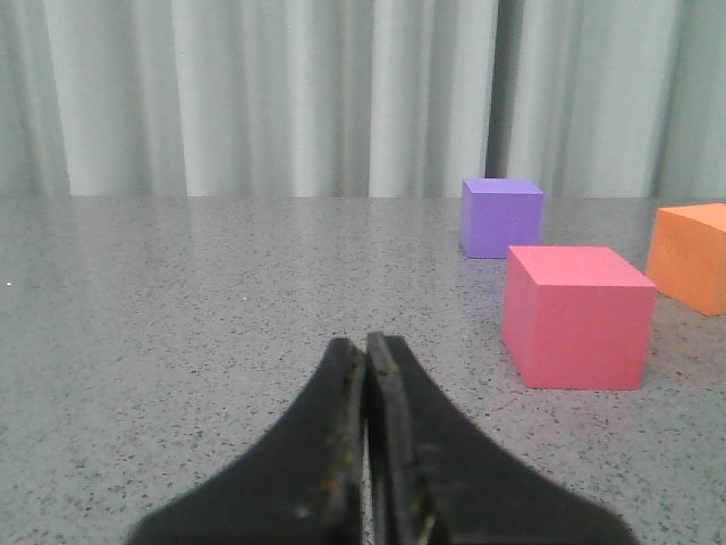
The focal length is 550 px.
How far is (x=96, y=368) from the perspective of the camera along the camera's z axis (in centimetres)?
31.6

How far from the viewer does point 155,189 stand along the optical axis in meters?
0.731

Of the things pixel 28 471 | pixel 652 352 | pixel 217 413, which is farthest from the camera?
pixel 652 352

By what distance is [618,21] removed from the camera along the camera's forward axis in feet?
2.197

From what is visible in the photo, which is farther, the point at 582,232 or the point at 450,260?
the point at 582,232

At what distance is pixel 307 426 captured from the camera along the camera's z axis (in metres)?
0.078

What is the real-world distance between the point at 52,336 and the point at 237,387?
14.0 centimetres

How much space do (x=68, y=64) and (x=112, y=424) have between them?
0.526 meters

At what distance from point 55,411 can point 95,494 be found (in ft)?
0.234

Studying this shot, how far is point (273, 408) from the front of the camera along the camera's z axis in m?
0.280

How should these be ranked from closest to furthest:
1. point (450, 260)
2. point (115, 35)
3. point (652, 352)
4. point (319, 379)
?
point (319, 379)
point (652, 352)
point (450, 260)
point (115, 35)

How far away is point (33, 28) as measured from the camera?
0.652 metres

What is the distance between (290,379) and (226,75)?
0.486m

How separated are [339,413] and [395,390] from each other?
1.2 cm

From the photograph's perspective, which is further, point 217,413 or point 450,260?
point 450,260

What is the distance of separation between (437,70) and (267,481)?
0.677 meters

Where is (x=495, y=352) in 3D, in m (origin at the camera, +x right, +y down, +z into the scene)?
(0.079, 0.063, 0.334)

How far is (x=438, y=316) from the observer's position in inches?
14.97

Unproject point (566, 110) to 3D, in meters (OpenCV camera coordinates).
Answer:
(0.261, -0.176, 0.720)

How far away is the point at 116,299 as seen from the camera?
0.405 m

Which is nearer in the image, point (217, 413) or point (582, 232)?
point (217, 413)

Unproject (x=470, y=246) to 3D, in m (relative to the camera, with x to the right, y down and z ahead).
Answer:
(0.093, 0.000, 0.489)

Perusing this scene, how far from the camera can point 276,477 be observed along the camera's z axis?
0.063 meters
